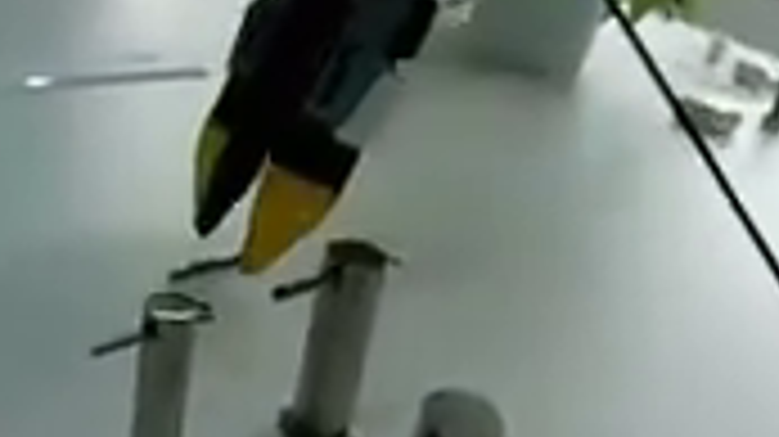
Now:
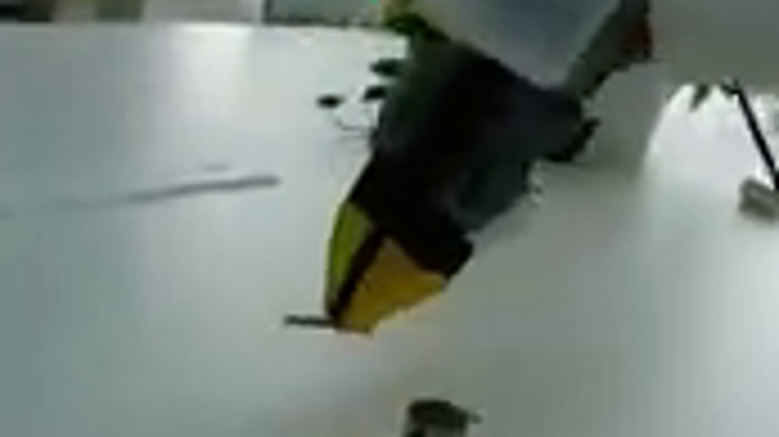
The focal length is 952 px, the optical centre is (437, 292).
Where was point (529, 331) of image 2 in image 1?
[457, 217]
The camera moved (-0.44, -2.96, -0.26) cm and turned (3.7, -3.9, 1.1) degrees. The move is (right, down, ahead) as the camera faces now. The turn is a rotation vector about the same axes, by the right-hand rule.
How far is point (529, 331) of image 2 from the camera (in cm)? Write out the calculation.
Match in image 1: (457, 217)
Lens distortion: small
Corrected for the turn = (457, 217) rotated by (-3.7, 3.9, -1.1) degrees = (521, 277)
Disparity in y = 277 − 331 = -54 px
Pixels from centre = 277 − 292 = -15 px
Depth = (focal length × move down − pixels from centre × move ahead) / disparity = (952 × (-2.96) − (-15) × (-0.26)) / (-54) = (-2817.92 − 3.9) / (-54) = -2821.82 / (-54) = 52.3 cm
